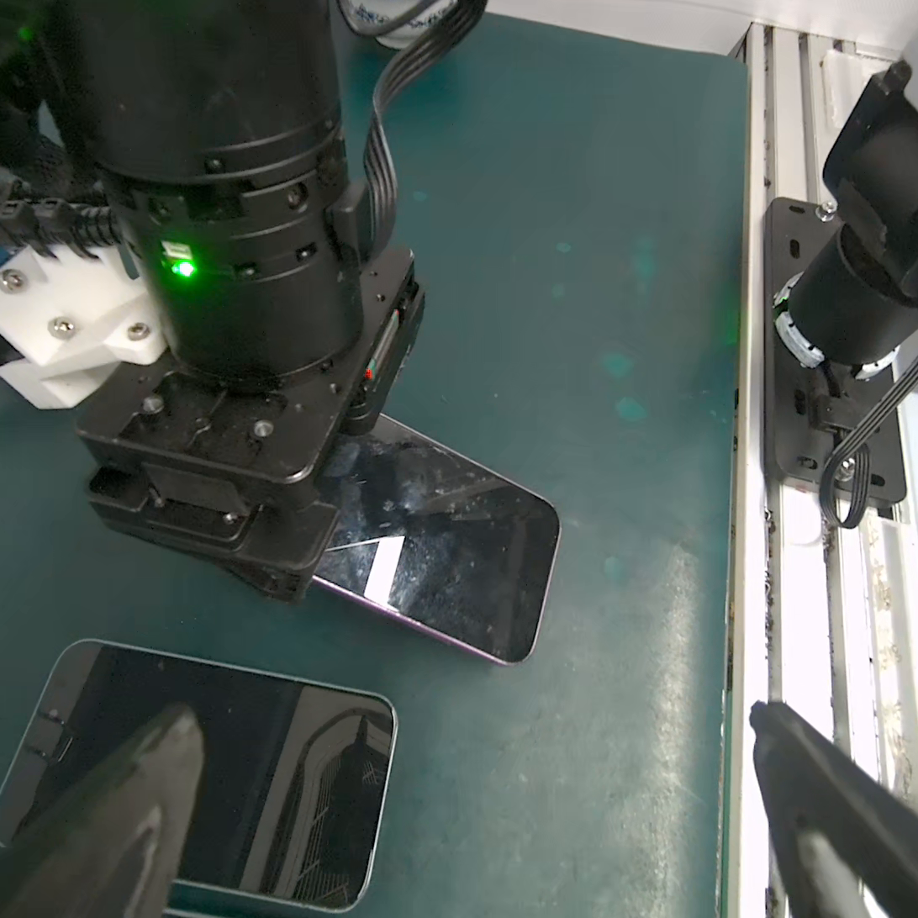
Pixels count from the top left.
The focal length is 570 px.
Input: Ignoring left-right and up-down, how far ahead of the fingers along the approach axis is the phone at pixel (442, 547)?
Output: 12.7 cm.
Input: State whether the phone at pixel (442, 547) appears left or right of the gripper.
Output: Left.
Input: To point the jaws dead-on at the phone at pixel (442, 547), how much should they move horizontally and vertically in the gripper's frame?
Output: Left: 1.1 cm and down: 6.3 cm.
